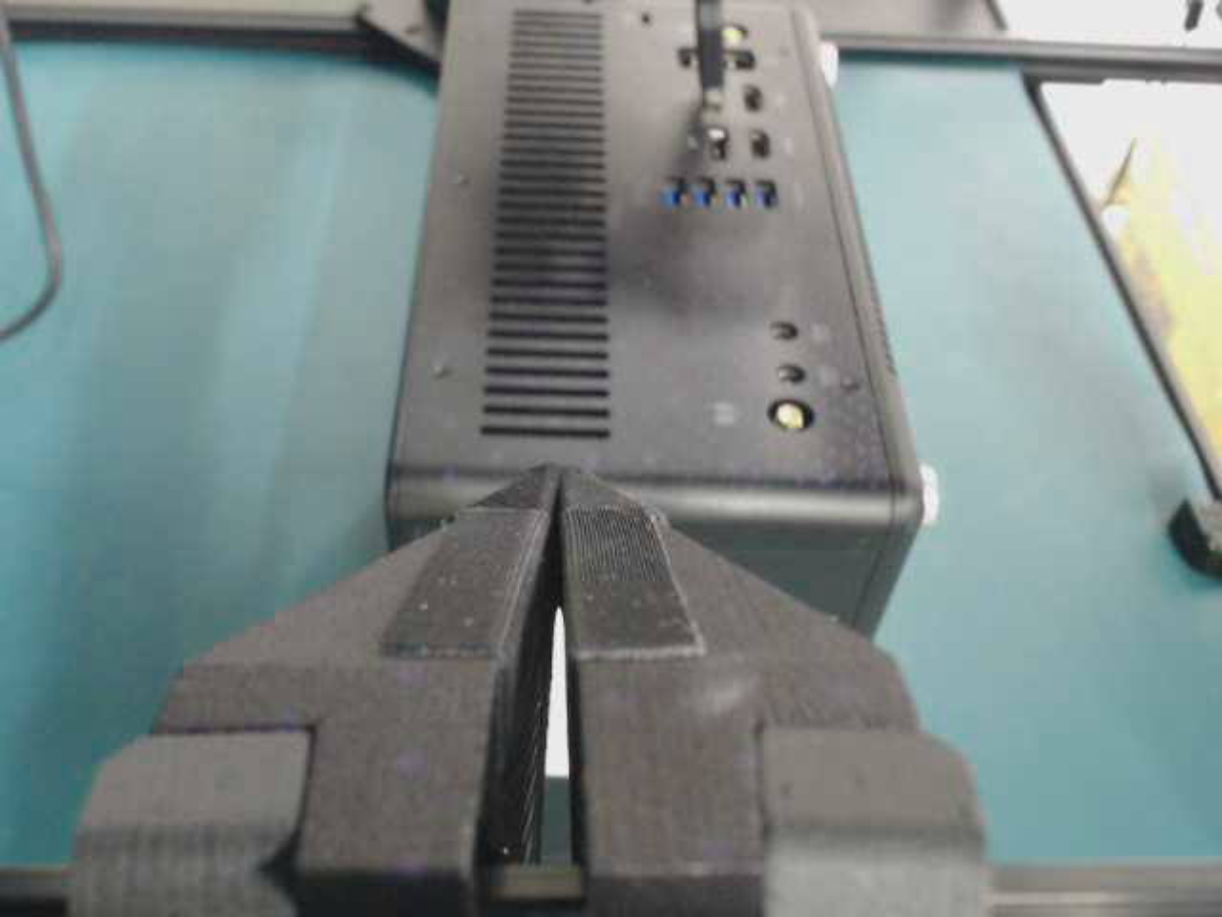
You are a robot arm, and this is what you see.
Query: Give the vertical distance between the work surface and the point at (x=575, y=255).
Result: 18.9 cm
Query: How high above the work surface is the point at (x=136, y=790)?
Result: 32.9 cm
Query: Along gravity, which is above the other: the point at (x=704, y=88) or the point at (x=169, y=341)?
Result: the point at (x=704, y=88)
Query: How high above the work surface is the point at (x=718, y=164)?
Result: 18.9 cm
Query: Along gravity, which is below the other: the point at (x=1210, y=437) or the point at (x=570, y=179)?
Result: the point at (x=1210, y=437)
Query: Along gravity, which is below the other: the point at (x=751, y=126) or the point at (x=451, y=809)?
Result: the point at (x=751, y=126)
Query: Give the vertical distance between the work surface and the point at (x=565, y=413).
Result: 18.9 cm
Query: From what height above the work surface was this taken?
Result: 39.1 cm
